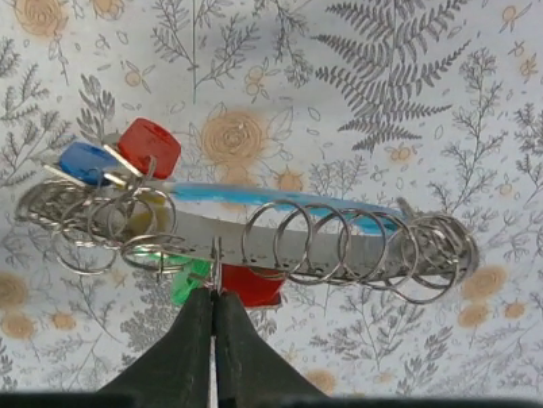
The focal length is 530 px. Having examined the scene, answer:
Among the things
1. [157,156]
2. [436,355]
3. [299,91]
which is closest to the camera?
[157,156]

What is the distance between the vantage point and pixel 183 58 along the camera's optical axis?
32.6cm

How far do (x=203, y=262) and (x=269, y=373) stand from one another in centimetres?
7.3

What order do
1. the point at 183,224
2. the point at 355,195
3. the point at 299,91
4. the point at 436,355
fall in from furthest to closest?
the point at 436,355 > the point at 355,195 > the point at 299,91 > the point at 183,224

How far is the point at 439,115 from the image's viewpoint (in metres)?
0.379

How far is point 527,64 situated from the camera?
369 millimetres

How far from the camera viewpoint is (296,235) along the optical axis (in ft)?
0.492

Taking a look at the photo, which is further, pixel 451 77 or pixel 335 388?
pixel 335 388

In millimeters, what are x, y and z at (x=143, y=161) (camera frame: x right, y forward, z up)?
(-43, 176, 14)

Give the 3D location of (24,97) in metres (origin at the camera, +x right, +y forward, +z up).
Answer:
(-0.154, 0.321, 0.067)

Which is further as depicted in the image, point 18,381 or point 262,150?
point 18,381

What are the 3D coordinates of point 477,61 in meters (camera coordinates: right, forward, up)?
(0.133, 0.362, 0.092)

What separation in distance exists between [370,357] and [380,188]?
0.193 metres

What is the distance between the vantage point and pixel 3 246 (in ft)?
1.236

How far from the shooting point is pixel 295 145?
37.3 centimetres

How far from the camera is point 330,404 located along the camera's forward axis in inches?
1.33

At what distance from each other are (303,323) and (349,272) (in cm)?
33.9

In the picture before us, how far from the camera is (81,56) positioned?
1.030 feet

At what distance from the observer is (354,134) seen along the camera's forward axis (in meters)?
0.376

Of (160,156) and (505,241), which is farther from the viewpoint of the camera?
(505,241)

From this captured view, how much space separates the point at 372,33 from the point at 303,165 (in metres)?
0.098

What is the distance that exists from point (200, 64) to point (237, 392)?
283 millimetres

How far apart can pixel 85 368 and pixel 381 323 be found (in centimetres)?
27.3
